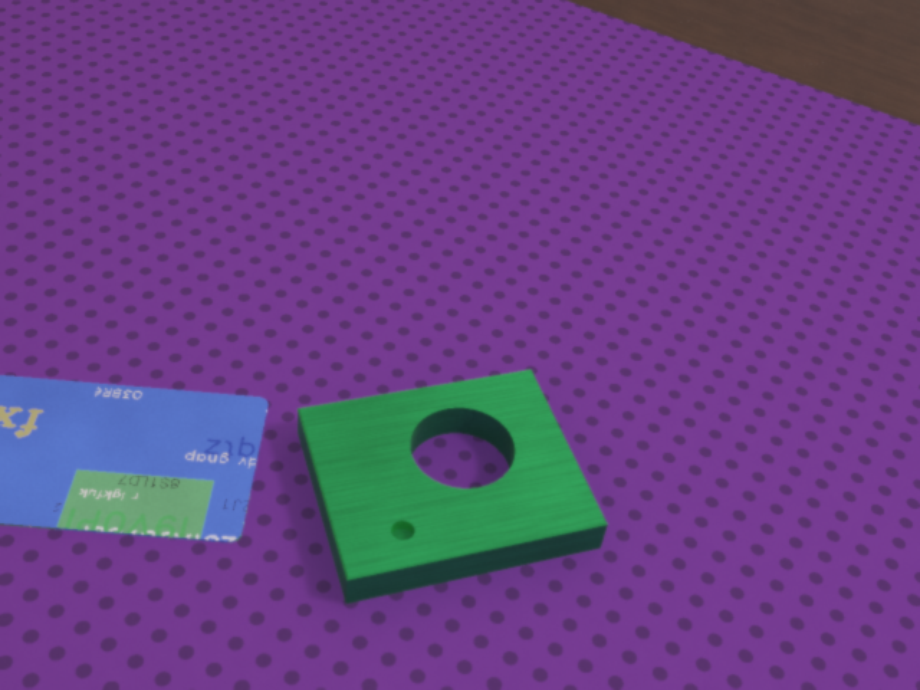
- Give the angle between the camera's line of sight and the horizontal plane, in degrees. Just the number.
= 44
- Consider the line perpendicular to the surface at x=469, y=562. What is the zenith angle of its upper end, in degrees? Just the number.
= 90
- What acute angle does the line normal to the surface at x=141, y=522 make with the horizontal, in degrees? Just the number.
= 90
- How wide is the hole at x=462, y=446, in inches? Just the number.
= 1.2
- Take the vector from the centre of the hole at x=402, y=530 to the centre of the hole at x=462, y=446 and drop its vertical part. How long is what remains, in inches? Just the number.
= 1.4
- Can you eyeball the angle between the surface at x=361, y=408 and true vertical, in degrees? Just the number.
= 90
